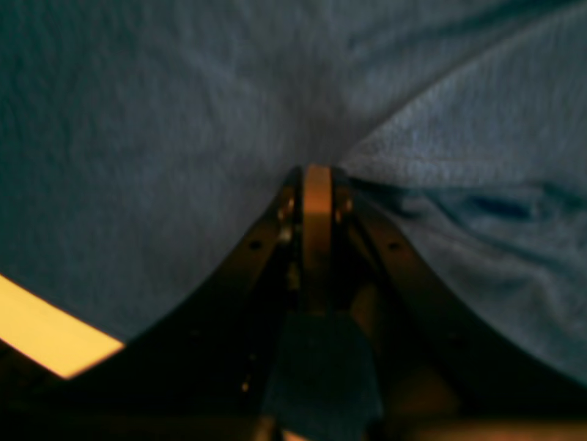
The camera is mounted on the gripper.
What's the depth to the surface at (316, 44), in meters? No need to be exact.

About 0.16m.

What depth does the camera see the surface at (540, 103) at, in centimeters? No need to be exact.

Estimated at 14cm.

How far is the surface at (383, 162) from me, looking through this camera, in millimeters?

It's roughly 156mm from the lens.

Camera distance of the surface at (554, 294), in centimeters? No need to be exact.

Close to 14cm.

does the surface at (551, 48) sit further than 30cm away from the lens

Nope

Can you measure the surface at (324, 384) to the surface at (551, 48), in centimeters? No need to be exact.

Around 19cm.

